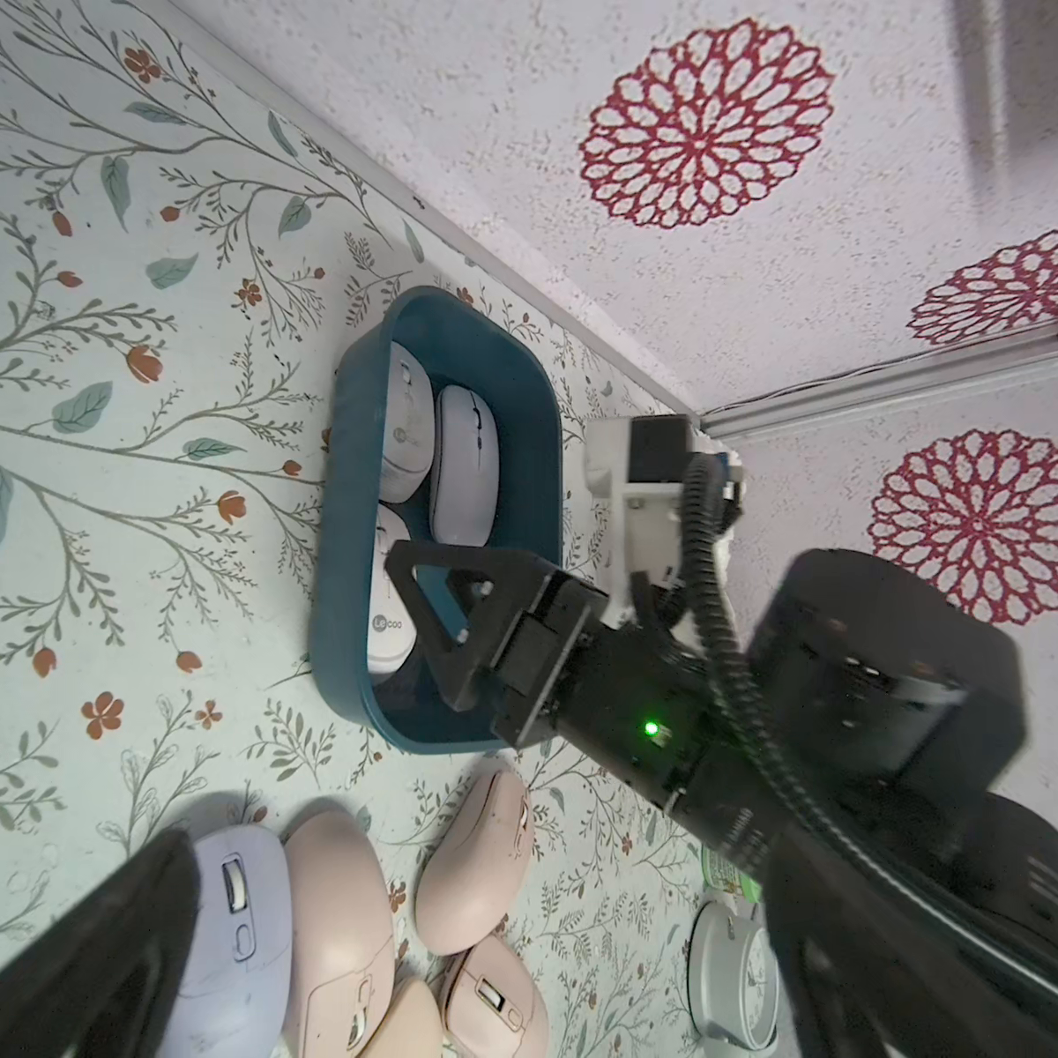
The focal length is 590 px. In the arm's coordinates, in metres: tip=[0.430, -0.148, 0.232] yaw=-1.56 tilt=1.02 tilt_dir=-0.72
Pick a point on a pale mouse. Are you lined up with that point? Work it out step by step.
Pale mouse: pixel (480, 861)
Where the gripper would land if it went straight down: (84, 742)
Gap right in the image ~ 0.212 m
Gap up in the image ~ -0.081 m
Image right, in the arm's axes = (cos(yaw), sin(yaw)) = (cos(-1.56), sin(-1.56)) = (0.011, -1.000)
Image up, in the arm's axes = (-sin(yaw), cos(yaw)) = (1.000, 0.011)
Move = gap right * image right + gap up * image up = 0.212 * (0.011, -1.000) + (-0.081) * (1.000, 0.011) = (-0.079, -0.213) m
Goal = tip + move = (0.430, -0.148) + (-0.079, -0.213) = (0.351, -0.361) m
Length of the move = sqrt((-0.079)**2 + (-0.213)**2) = 0.227 m
Lined up (within 0.02 m)? 0.227 >= 0.02, so no
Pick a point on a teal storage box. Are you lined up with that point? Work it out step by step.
Teal storage box: pixel (469, 354)
Where the gripper would land if it went straight down: (84, 742)
Gap right in the image ~ 0.189 m
Gap up in the image ~ 0.225 m
Image right, in the arm's axes = (cos(yaw), sin(yaw)) = (cos(-1.56), sin(-1.56)) = (0.011, -1.000)
Image up, in the arm's axes = (-sin(yaw), cos(yaw)) = (1.000, 0.011)
Move = gap right * image right + gap up * image up = 0.189 * (0.011, -1.000) + 0.225 * (1.000, 0.011) = (0.227, -0.187) m
Goal = tip + move = (0.430, -0.148) + (0.227, -0.187) = (0.657, -0.335) m
Length of the move = sqrt(0.227**2 + (-0.187)**2) = 0.294 m
Lined up (within 0.02 m)? 0.294 >= 0.02, so no
